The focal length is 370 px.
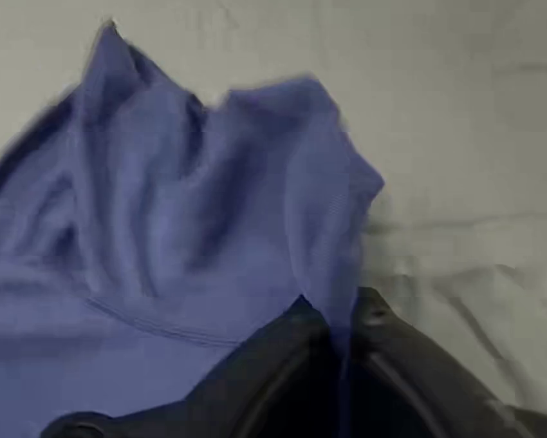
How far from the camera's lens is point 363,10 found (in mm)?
180

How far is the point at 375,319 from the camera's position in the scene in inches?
3.37

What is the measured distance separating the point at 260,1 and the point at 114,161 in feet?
0.436

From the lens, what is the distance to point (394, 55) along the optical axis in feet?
0.549

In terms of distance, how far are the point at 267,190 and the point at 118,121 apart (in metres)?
0.087

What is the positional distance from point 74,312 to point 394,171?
161 millimetres

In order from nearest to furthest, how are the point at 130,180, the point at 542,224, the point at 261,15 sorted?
the point at 542,224 → the point at 130,180 → the point at 261,15

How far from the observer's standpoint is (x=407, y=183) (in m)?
0.149

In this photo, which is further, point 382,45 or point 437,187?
point 382,45

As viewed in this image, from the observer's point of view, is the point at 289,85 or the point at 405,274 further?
the point at 289,85

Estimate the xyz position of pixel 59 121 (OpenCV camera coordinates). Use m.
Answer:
(-0.127, -0.048, 0.188)

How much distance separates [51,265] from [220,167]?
0.340ft

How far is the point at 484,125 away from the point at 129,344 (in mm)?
187

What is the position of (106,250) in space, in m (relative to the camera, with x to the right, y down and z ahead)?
(-0.074, 0.016, 0.155)

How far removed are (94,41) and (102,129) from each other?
0.381ft

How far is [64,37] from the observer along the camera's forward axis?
0.812 feet

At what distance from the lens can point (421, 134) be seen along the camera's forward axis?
0.153 metres

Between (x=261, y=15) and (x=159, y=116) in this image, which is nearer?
(x=159, y=116)

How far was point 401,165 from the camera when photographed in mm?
152

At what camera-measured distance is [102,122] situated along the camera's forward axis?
6.73 inches

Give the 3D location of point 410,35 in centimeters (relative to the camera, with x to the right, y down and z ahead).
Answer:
(7.2, -9.8, 16.8)

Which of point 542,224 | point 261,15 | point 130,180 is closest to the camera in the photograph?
point 542,224

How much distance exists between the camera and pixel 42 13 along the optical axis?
0.275 metres
